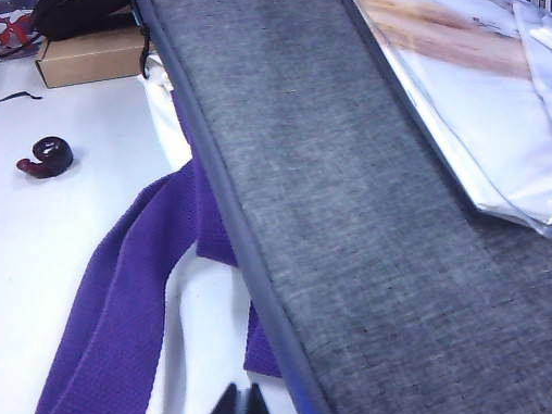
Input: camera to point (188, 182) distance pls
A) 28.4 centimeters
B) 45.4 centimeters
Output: A
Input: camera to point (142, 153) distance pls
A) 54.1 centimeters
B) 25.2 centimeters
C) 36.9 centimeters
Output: C
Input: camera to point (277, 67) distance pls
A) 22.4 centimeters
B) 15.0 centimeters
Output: A
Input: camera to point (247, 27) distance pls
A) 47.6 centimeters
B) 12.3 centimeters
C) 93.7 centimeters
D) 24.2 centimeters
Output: D
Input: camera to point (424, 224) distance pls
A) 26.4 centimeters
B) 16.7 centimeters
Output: B
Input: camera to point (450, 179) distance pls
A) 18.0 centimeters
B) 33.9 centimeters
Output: A
